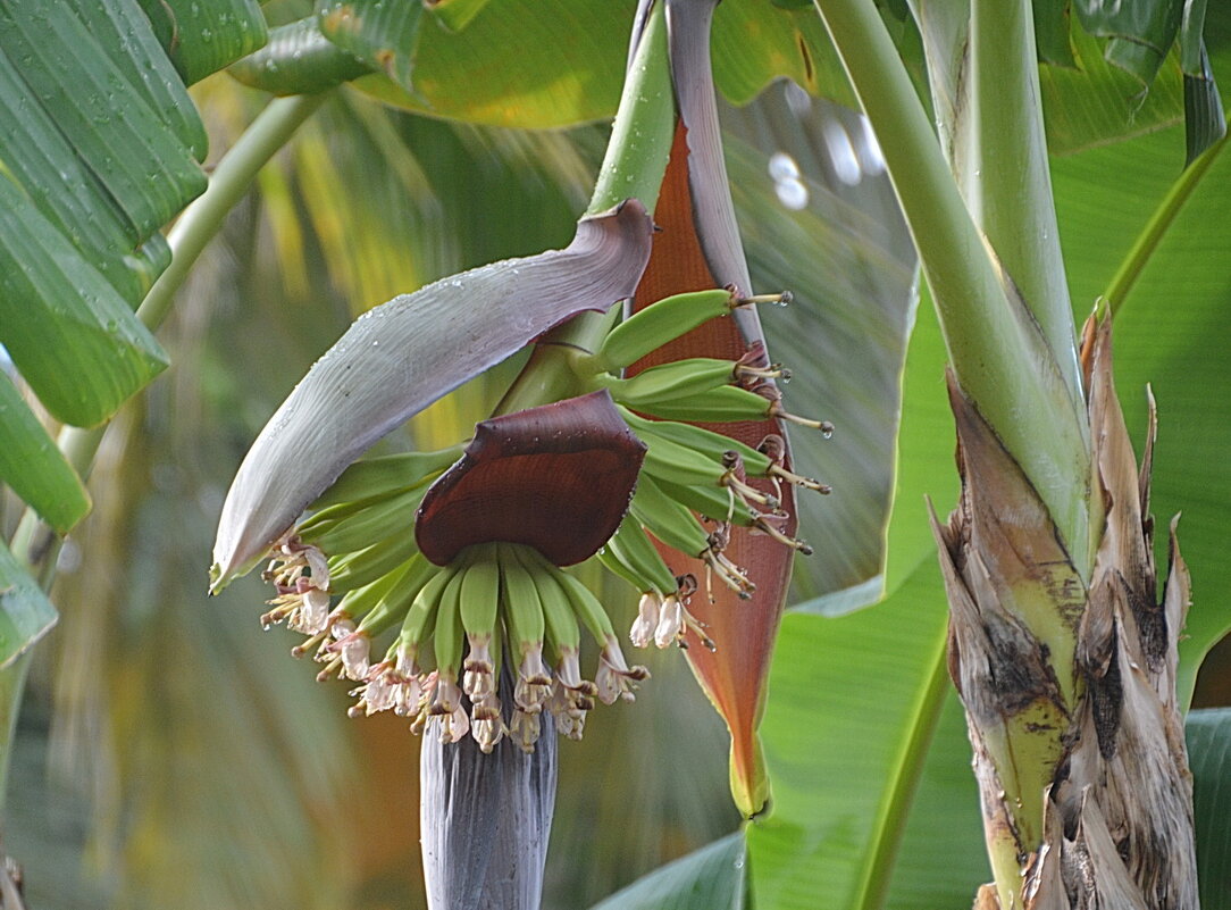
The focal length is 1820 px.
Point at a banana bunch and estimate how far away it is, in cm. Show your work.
Position in the image: (518, 576)
Opposite edges: (321, 675), (823, 424)
Span in the image = √((823 - 321)² + (675 - 424)²) = 561 px
Physical span ≈ 33.6 cm
Distance = focal length × physical span / span in the image = 1820 × 33.6 / 561 = 109.0 cm
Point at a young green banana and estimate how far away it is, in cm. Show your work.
Position in the image: (385, 477)
Opposite edges: (311, 503), (460, 452)
Span in the image = √((460 - 311)² + (503 - 452)²) = 157 px
Physical span ≈ 9.0 cm
Distance = focal length × physical span / span in the image = 1820 × 9.0 / 157 = 104.3 cm
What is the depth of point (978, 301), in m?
1.240
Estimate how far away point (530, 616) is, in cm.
104.2
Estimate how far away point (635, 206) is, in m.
1.103
